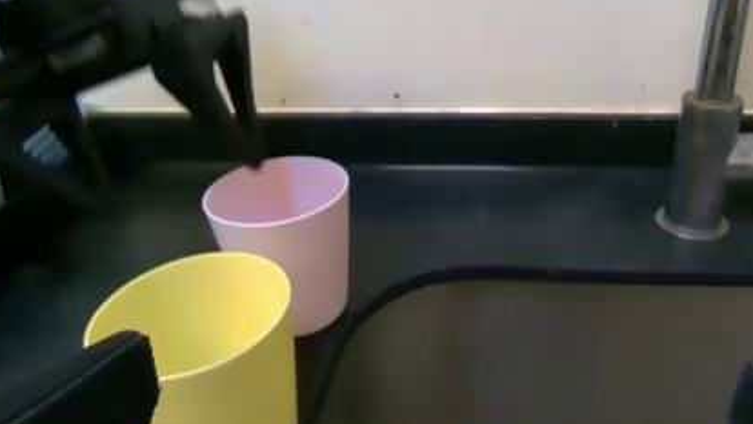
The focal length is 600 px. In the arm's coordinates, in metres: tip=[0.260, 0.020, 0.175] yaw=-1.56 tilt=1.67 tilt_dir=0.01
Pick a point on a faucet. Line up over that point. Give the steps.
Faucet: at (735, 53)
Where the gripper would land: below the picture
Offset right in the picture: about 0.143 m
Offset up in the picture: about 0.263 m
Picture right, in the arm's axes = (cos(yaw), sin(yaw)) = (cos(-1.56), sin(-1.56)) = (0.011, -1.000)
Picture up, in the arm's axes = (-sin(yaw), cos(yaw)) = (1.000, 0.011)
Move = offset right * picture right + offset up * picture up = 0.143 * (0.011, -1.000) + 0.263 * (1.000, 0.011) = (0.265, -0.140) m
Target = tip + move = (0.260, 0.020) + (0.265, -0.140) = (0.525, -0.120) m
Length of the move = sqrt(0.265^2 + (-0.140)^2) = 0.300 m
Lined up before the move (within 0.02 m)? 0.300 >= 0.02, so no
